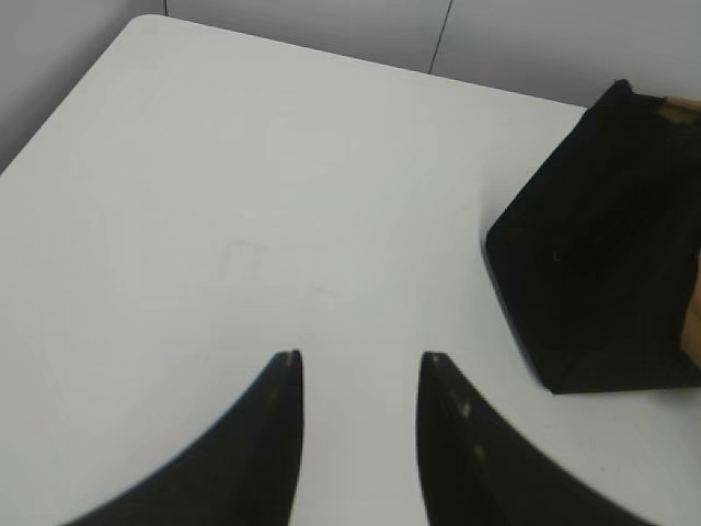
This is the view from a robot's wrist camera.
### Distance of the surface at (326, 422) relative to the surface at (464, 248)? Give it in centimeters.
19.8 centimetres.

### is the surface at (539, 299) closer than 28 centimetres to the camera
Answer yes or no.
No.

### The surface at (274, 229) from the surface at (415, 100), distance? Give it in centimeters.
26.1 centimetres.

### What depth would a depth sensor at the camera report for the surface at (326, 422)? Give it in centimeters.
32.9 centimetres.

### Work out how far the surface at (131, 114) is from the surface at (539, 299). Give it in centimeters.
38.0 centimetres.

